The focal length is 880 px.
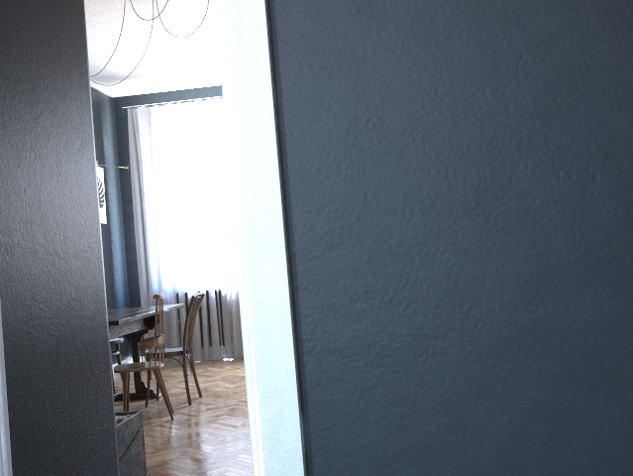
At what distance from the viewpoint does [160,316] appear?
20.3 ft

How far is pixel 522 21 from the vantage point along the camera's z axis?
5.27 ft

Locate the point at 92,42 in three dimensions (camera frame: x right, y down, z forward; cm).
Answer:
(-191, -167, 740)

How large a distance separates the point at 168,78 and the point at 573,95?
26.1 feet

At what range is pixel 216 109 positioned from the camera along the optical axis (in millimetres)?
9270

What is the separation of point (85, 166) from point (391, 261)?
7.96 feet

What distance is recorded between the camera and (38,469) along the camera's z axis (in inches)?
120

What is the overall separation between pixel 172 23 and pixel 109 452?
4.24m

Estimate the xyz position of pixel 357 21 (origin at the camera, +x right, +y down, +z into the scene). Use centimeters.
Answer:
(8, -40, 164)

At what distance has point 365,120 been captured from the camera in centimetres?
164

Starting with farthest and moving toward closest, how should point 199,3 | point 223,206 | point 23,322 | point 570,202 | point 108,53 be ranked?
point 223,206 > point 108,53 > point 199,3 > point 23,322 > point 570,202

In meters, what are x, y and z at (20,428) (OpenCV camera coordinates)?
(-1.00, 0.65, 2.95)

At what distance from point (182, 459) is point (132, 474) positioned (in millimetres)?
541

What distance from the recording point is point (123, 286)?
9475mm

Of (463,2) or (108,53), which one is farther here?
(108,53)

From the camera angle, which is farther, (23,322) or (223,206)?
(223,206)

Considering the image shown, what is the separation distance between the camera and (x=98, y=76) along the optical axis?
876 centimetres

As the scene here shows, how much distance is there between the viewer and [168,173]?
9.40 meters

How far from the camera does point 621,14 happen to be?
1586 millimetres

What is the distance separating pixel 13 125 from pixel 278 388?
1892mm

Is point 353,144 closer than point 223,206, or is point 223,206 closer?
point 353,144

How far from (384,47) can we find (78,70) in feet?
8.01

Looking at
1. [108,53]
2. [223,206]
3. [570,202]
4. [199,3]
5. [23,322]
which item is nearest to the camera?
[570,202]
